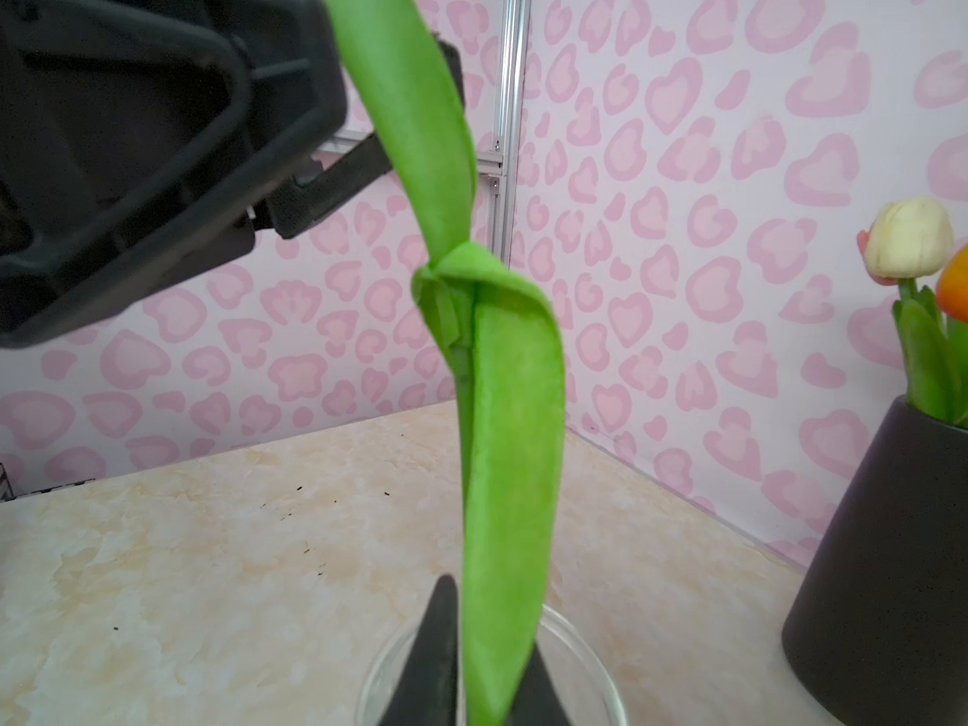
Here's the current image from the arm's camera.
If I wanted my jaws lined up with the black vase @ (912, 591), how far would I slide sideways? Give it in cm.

I'd say 27.3 centimeters right.

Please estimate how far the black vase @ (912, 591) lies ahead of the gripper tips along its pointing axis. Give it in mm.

100 millimeters in the pointing direction.

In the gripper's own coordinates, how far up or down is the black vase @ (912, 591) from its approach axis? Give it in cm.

Go 14.1 centimeters down.

